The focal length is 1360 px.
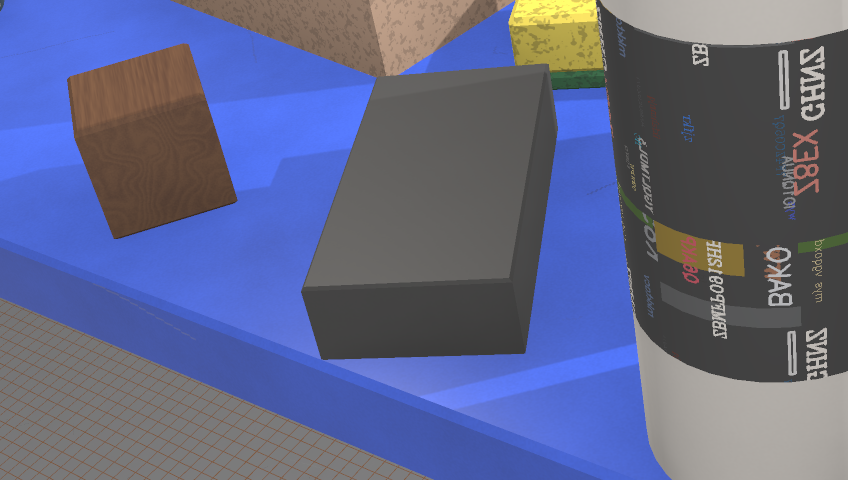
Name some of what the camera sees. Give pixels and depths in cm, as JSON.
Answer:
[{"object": "cube", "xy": [149, 141], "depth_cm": 40.6}]

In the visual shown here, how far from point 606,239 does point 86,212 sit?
0.170 metres

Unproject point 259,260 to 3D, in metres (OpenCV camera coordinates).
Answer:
(-0.048, 0.006, 0.399)

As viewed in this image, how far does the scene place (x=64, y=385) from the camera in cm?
177.7

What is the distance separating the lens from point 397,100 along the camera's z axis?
0.410 meters

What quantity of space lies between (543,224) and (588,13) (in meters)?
0.081

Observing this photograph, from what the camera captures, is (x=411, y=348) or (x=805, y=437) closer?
(x=805, y=437)

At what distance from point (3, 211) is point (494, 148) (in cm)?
17.3

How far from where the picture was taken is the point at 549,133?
1.333 feet

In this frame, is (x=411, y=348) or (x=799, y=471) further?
(x=411, y=348)

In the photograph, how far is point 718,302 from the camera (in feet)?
0.846

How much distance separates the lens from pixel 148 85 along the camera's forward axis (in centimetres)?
41.4

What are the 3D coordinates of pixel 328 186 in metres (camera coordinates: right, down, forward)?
(-0.030, -0.017, 0.425)

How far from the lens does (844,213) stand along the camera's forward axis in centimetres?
24.2

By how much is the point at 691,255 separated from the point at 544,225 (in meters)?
0.134

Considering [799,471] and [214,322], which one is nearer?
[799,471]

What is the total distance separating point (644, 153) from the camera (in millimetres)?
250

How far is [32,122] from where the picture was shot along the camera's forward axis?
0.494 m
